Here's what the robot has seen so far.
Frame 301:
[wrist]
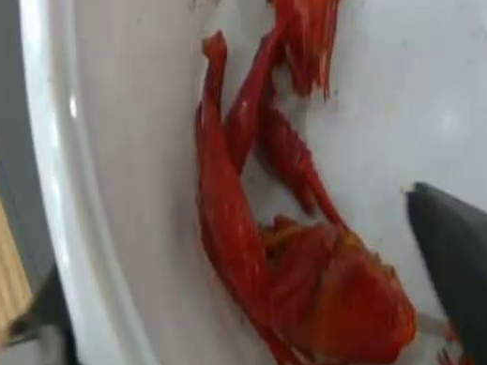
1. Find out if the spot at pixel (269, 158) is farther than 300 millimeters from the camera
no
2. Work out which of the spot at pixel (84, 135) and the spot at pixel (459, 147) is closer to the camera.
the spot at pixel (84, 135)
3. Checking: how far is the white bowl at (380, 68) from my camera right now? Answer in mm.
164 millimeters
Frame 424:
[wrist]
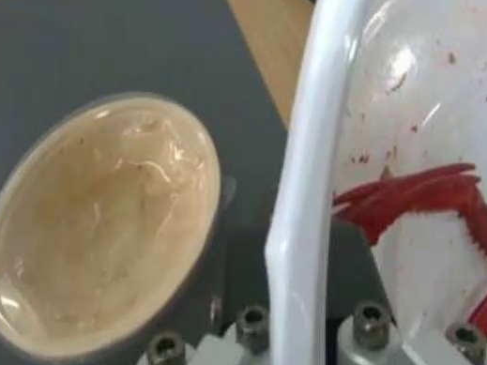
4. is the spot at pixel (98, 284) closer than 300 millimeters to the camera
no
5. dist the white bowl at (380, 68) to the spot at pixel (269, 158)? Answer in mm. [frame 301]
48 millimeters
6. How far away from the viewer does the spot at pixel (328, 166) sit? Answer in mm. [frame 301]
158 millimeters
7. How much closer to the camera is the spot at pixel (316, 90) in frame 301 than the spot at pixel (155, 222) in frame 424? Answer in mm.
289 millimeters
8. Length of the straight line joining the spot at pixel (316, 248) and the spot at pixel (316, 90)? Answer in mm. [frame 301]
51 millimeters
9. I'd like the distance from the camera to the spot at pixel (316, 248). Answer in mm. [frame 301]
126 millimeters
